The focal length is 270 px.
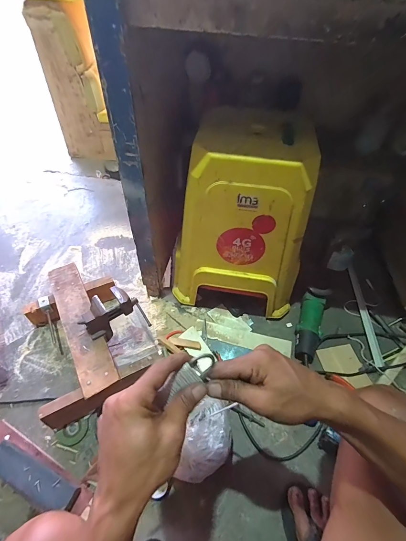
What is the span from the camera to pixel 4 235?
1.038m

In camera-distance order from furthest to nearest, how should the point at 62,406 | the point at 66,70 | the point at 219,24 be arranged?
1. the point at 66,70
2. the point at 62,406
3. the point at 219,24

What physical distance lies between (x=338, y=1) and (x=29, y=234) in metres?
1.108

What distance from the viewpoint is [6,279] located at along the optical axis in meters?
0.907

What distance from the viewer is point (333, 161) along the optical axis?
35.96 inches

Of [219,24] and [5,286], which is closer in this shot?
[219,24]

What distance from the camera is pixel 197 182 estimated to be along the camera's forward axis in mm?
577

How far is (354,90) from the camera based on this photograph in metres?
0.702

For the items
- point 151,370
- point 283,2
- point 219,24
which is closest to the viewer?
point 151,370

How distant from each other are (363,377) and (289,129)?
2.184 feet

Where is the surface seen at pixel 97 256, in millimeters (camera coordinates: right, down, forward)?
(-379, -49, 986)

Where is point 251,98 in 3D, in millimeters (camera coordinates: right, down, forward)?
(120, -424, 673)

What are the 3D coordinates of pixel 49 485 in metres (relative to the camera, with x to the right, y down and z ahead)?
(-0.301, 0.425, 0.540)

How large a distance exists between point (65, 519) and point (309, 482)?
53.1 centimetres

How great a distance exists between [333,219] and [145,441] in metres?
1.038

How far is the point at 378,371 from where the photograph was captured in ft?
2.452

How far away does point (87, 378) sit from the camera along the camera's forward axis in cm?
60.4

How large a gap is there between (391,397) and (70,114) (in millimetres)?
1758

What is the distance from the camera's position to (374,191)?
84.0 cm

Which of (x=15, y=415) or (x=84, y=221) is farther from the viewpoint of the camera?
(x=84, y=221)

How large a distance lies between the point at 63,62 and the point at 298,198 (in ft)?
4.516

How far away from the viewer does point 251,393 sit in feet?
0.944

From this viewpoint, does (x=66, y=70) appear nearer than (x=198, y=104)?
No
